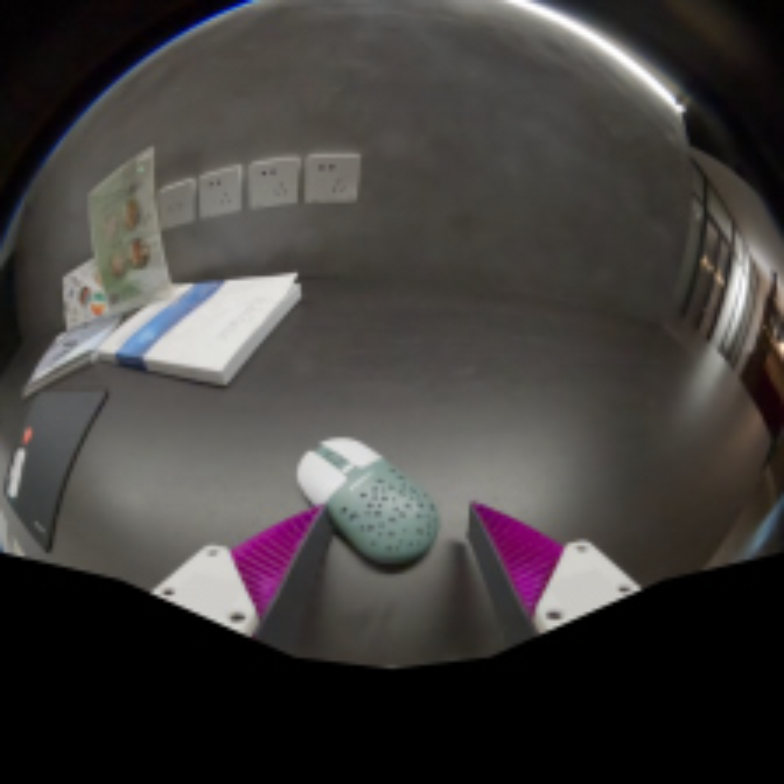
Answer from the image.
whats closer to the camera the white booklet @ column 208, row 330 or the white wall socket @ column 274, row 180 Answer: white booklet
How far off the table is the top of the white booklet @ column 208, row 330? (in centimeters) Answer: 3.7
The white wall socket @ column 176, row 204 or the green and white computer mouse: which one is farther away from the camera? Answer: white wall socket
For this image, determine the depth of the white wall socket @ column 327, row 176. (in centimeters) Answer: 40.1
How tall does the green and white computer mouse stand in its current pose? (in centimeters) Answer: 3.9
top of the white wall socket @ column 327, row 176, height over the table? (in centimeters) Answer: 23.0
